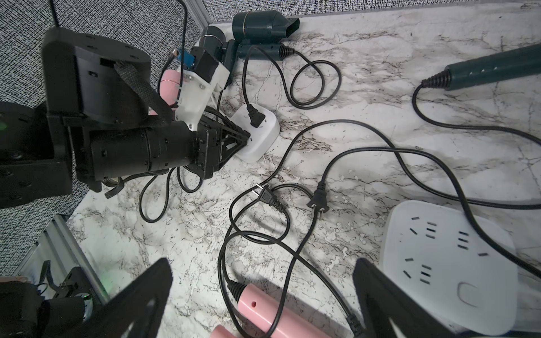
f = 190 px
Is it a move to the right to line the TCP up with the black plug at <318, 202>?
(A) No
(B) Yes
B
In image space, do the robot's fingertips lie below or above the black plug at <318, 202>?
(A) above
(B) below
B
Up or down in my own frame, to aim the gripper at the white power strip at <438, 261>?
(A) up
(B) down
B
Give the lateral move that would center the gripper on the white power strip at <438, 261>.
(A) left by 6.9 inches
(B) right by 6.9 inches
B
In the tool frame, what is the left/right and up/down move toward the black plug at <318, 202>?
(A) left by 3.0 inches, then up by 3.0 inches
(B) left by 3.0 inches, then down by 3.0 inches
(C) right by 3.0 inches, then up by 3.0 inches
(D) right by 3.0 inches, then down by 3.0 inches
D
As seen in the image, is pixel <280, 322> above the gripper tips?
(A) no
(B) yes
A
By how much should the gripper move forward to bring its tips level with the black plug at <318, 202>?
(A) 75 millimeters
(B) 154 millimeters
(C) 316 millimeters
B
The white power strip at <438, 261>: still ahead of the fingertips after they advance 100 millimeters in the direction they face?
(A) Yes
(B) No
B
